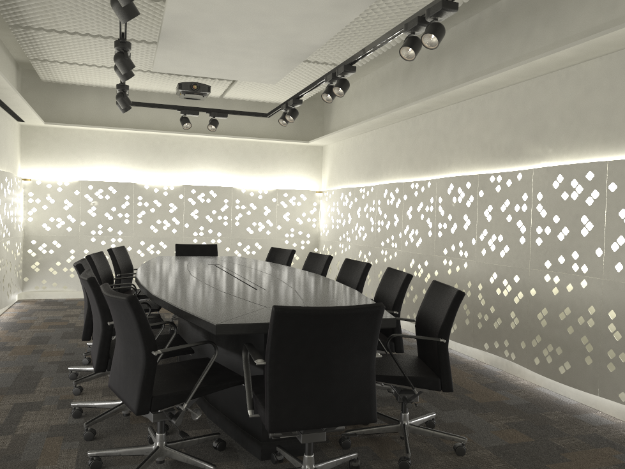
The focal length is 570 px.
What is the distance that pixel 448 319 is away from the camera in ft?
8.05

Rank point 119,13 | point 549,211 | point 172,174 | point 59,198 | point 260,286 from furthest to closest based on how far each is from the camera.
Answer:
point 172,174
point 59,198
point 549,211
point 260,286
point 119,13

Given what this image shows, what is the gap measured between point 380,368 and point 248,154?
17.3 feet

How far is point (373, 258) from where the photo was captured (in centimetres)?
596

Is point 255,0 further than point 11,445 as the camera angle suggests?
Yes

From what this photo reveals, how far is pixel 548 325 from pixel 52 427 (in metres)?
2.85

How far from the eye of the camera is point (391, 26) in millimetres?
4208

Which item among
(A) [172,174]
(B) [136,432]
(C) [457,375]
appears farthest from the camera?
(A) [172,174]

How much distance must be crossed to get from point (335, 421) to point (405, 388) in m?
0.72

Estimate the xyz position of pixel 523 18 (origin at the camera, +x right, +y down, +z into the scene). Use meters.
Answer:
(1.45, -1.48, 3.86)

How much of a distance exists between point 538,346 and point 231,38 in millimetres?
2730

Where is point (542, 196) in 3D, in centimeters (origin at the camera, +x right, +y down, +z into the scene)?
(145, -24, 355)

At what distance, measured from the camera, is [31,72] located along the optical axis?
6.57m

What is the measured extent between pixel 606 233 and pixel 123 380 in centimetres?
257

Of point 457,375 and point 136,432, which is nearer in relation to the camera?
point 136,432

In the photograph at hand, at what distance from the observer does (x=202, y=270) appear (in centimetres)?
404

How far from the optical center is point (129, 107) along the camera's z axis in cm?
472

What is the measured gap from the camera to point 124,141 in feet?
22.7

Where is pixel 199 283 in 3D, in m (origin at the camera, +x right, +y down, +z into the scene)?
(-0.65, 0.28, 3.26)

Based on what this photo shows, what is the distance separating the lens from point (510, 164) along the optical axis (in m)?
3.98

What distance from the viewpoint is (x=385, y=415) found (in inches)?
110

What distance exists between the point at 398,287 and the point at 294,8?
162 cm
